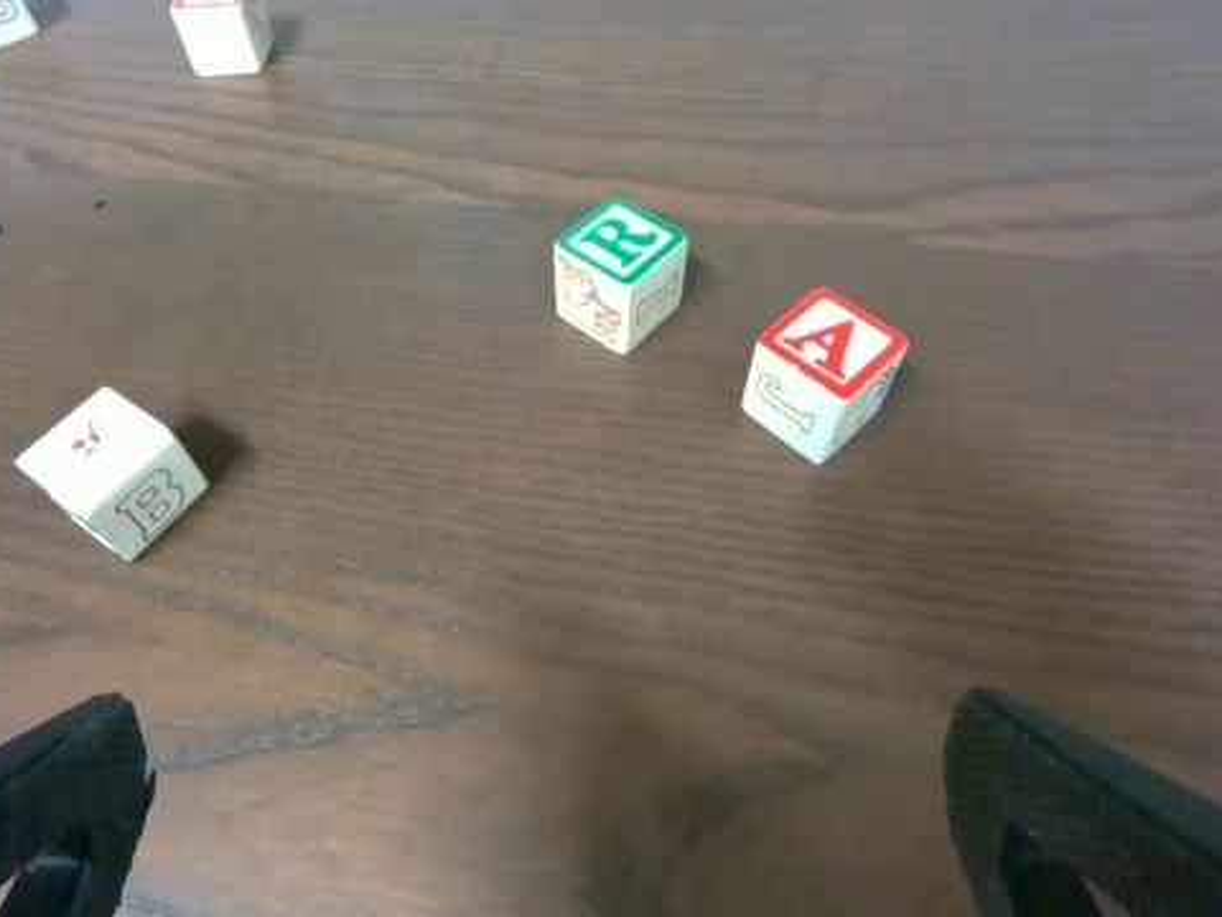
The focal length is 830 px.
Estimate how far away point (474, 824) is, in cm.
18.6
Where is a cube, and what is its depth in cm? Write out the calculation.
Location: (113, 467)
Endpoints: (64, 419), (170, 525)
Apparent size = sqrt((170 - 64)^2 + (525 - 419)^2) = 150 px
Physical size: about 3.9 cm
Distance from the camera = focal length * physical size / apparent size = 830 * 3.9 / 150 = 21.6 cm
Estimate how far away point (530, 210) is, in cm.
30.1
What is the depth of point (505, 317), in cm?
27.2
